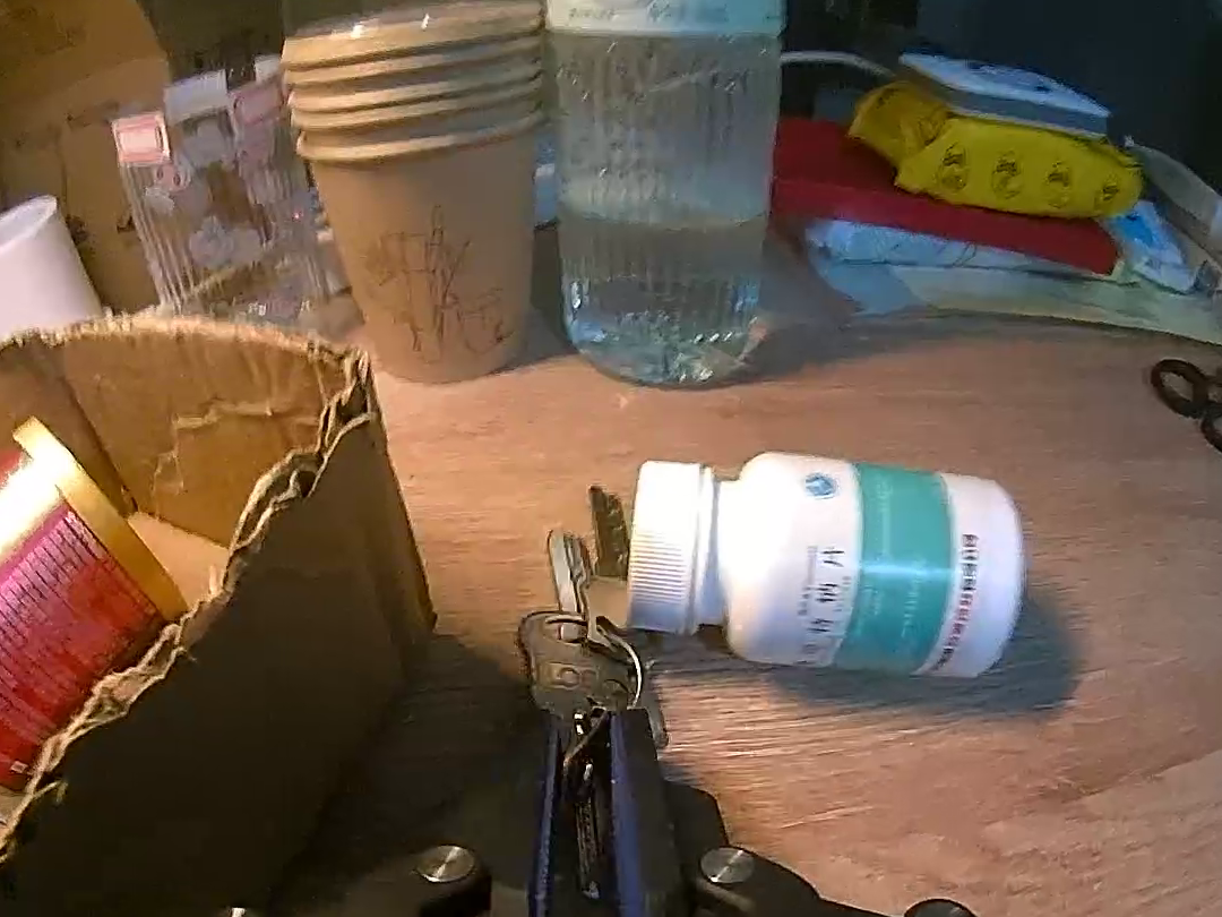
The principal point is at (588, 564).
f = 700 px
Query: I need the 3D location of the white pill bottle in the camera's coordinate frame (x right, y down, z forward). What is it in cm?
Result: (4.3, 0.3, 11.5)
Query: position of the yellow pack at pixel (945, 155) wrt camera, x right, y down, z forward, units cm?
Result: (14.9, -15.9, 22.3)
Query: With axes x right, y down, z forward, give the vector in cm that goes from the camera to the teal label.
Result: (5.7, 0.9, 11.4)
